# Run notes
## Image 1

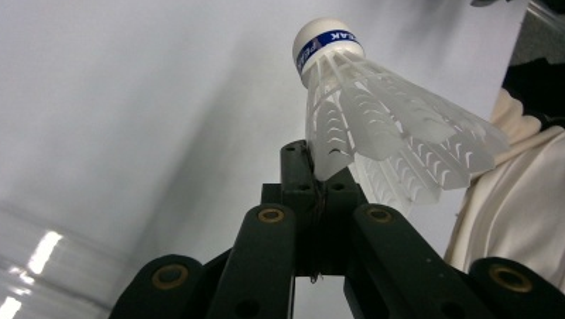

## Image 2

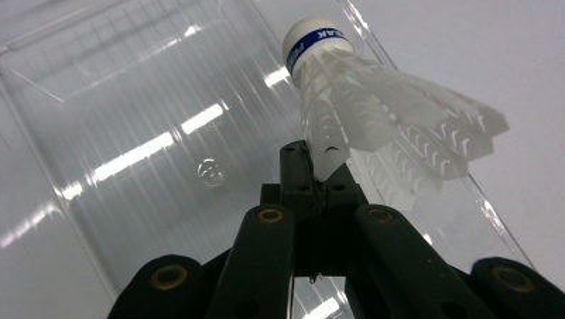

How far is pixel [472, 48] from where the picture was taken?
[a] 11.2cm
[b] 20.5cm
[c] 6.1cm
b
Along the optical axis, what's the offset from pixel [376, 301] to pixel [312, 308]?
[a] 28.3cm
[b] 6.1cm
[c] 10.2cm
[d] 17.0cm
c
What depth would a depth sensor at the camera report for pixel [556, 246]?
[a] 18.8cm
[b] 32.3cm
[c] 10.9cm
a
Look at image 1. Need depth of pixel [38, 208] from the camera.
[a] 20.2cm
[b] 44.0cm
a
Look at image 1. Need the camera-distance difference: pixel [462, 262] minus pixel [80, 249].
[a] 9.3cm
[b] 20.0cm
a
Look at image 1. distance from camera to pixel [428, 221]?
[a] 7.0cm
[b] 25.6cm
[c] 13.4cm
b
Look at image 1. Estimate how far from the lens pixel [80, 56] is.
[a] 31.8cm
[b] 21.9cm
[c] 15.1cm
b
